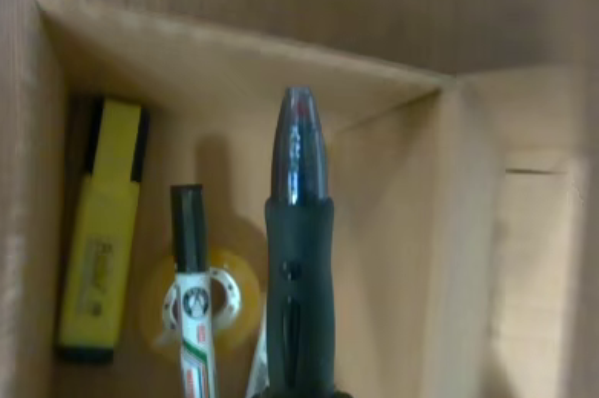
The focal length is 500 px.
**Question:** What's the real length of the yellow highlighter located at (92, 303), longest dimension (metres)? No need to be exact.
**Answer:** Maybe 0.11 metres.

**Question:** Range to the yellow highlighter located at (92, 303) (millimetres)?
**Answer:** The depth is 215 millimetres.

